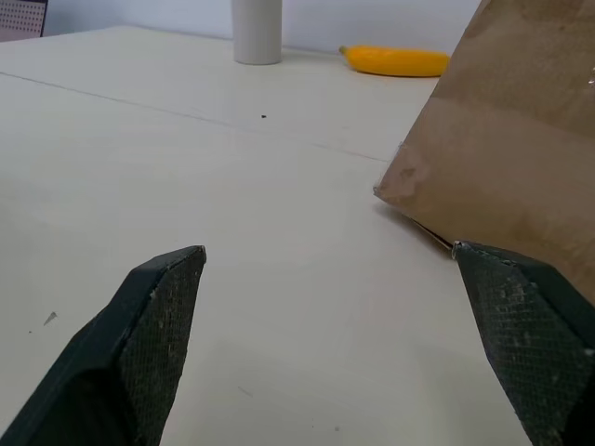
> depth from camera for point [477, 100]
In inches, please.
Looks like 7.3 inches.
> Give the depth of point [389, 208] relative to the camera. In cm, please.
It's about 23.4 centimeters away.
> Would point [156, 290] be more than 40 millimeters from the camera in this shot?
yes
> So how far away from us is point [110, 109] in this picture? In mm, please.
Its depth is about 378 millimeters.
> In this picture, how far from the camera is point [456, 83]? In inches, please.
Its depth is about 7.7 inches.
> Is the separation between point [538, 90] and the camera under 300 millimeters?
yes
